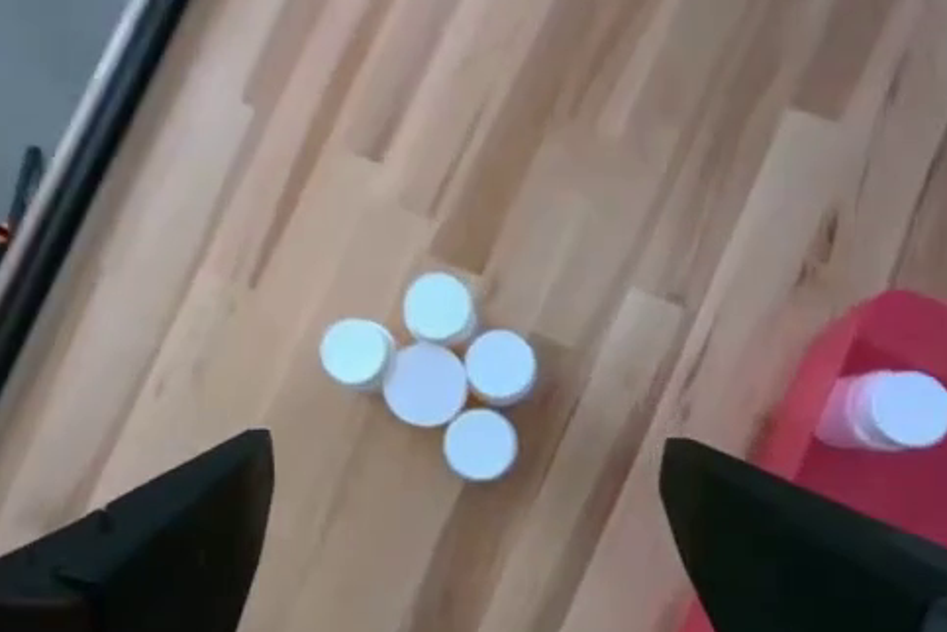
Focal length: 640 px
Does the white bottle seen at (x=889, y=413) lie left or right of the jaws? Right
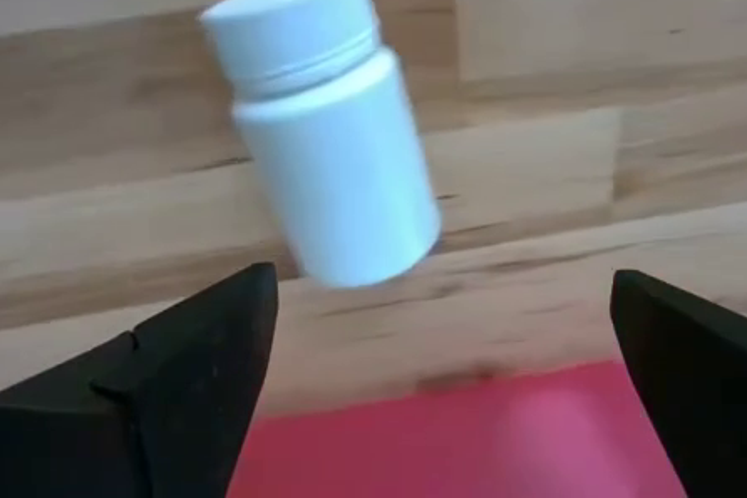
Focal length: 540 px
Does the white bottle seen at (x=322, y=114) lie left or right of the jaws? Left
